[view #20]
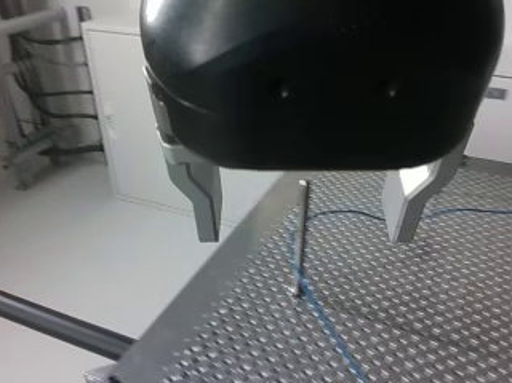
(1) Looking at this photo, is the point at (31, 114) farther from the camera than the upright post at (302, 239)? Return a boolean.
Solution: True
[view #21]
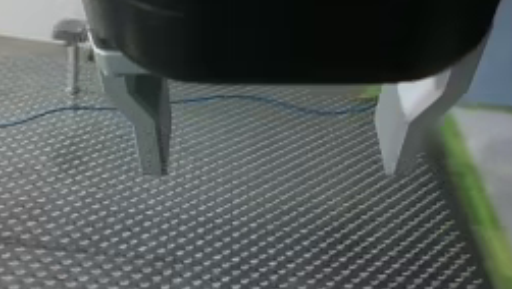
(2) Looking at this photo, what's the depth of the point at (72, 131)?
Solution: Close to 0.81 meters.
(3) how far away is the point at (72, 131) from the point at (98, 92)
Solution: About 0.12 meters, straight-line.
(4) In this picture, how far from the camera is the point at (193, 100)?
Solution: I'd estimate 0.94 meters.
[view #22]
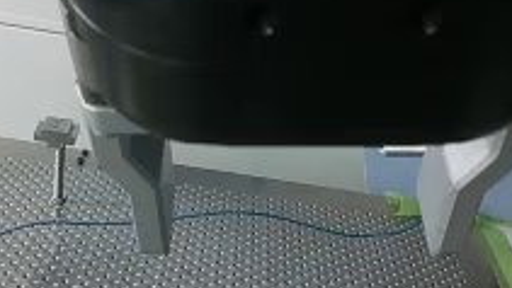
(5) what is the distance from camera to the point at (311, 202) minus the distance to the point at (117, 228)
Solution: The point at (311, 202) is 0.15 meters farther back.
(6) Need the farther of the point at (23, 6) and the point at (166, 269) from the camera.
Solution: The farther one is the point at (23, 6).
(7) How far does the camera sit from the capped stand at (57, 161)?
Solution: 0.90 meters from the camera.
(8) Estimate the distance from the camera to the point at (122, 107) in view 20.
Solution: The camera is 1.80 meters from the point at (122, 107) in view 20.
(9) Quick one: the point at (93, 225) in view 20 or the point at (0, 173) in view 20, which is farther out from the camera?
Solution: the point at (0, 173) in view 20
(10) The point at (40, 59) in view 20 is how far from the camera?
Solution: Roughly 2.13 meters from the viewpoint.
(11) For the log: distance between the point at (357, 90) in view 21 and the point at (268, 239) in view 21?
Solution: roughly 0.44 meters
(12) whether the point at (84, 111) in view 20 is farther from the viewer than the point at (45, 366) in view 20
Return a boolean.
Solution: True
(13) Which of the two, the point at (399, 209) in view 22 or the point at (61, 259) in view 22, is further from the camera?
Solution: It would be the point at (399, 209) in view 22.
